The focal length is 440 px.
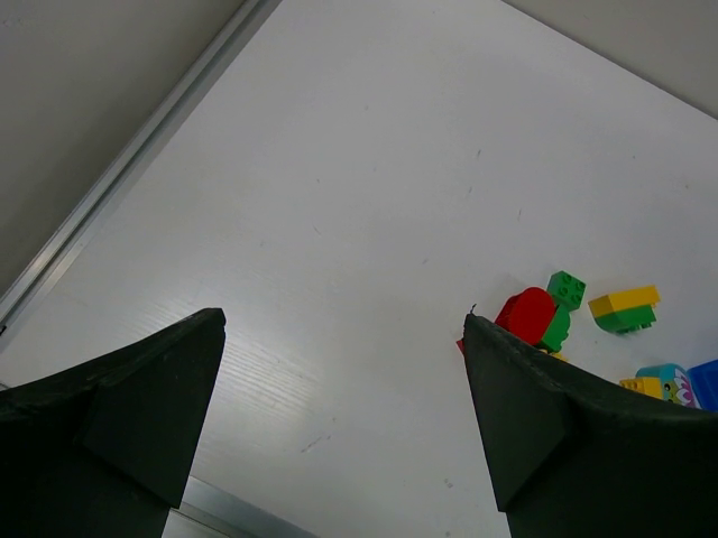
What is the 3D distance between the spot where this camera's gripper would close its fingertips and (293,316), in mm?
271

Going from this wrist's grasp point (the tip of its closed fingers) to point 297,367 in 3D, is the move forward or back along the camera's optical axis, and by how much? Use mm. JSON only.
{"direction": "forward", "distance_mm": 250}

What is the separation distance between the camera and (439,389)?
419 millimetres

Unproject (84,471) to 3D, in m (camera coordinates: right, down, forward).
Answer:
(-0.048, 0.035, 0.076)

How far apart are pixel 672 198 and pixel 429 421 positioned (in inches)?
17.30

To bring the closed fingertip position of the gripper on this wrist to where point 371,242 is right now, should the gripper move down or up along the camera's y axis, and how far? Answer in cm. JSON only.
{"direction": "up", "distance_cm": 4.8}

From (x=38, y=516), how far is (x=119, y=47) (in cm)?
45.9

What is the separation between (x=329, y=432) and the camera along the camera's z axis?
387 millimetres

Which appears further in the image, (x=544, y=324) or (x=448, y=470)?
(x=544, y=324)

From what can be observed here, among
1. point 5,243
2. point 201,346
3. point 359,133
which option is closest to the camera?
point 201,346

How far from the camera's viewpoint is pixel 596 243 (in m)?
0.512

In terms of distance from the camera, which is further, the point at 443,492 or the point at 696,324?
the point at 696,324

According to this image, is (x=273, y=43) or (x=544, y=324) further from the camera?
(x=273, y=43)

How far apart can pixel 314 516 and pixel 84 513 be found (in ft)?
1.079

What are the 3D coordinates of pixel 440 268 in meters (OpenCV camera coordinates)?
(0.085, -0.005, 0.460)

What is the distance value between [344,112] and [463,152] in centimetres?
14.6

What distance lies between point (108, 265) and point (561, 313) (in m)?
0.433

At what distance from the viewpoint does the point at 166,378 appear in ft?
0.350

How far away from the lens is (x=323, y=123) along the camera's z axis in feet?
1.601

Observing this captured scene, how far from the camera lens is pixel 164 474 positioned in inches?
4.19

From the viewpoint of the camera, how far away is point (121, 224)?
16.07 inches

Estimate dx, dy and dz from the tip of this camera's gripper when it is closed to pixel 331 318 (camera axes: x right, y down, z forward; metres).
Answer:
(-0.020, 0.027, 0.270)

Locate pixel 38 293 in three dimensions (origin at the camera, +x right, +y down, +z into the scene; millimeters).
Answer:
(-278, 17, 378)

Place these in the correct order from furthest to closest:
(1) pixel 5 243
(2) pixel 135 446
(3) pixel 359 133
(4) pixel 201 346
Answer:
(3) pixel 359 133 > (1) pixel 5 243 > (4) pixel 201 346 > (2) pixel 135 446

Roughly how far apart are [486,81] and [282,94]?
0.858ft

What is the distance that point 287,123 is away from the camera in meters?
0.479

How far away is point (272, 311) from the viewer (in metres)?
0.411
